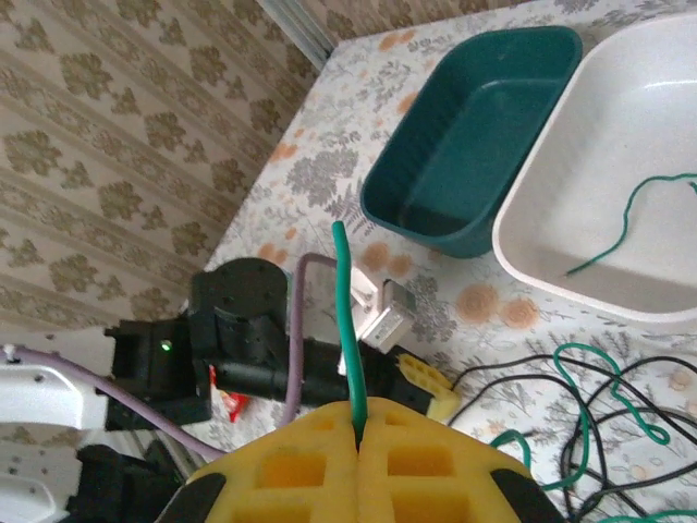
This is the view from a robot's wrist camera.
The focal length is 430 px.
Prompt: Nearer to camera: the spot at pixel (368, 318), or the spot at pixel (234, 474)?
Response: The spot at pixel (234, 474).

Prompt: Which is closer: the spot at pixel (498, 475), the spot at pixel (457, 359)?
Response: The spot at pixel (498, 475).

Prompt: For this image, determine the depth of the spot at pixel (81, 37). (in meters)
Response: 0.623 metres.

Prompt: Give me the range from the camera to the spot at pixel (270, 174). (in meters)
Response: 0.748 metres.

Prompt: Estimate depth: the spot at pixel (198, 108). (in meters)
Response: 0.754 metres.

